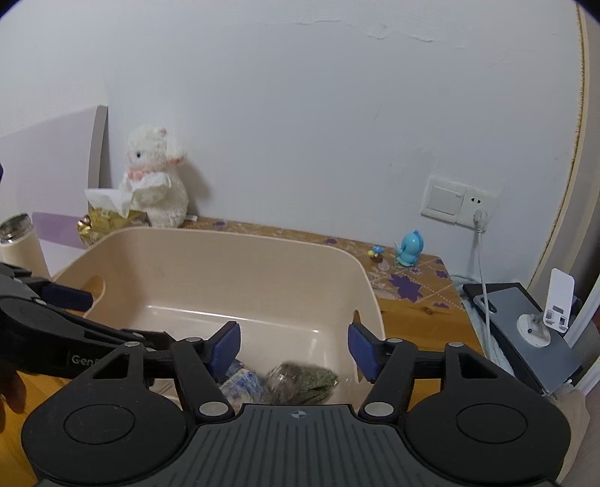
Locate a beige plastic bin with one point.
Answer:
(210, 259)

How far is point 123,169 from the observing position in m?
0.596

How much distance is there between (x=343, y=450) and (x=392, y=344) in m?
0.059

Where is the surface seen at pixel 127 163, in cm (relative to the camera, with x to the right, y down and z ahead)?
(-35.1, -20.7, 47.2)

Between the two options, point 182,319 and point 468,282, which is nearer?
point 182,319

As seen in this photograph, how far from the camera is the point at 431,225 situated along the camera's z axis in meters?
0.558

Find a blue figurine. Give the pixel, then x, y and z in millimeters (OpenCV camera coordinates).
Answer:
(410, 249), at (214, -28, 509)

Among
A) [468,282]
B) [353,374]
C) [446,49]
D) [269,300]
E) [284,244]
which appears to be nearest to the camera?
[353,374]

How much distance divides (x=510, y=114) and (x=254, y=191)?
59.0 cm

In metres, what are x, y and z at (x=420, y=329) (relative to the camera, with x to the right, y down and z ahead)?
(0.176, 0.094, 0.373)

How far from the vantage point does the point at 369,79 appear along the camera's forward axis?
1.419 ft

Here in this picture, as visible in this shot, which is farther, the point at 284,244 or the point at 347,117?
the point at 347,117

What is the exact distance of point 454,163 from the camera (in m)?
0.483

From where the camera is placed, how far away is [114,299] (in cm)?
29.1

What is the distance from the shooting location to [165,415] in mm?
52

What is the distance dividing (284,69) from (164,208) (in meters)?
0.364

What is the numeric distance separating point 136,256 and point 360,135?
0.440 metres

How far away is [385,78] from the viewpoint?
1.396 feet

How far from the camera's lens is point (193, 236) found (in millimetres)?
302

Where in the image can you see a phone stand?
[554, 311]
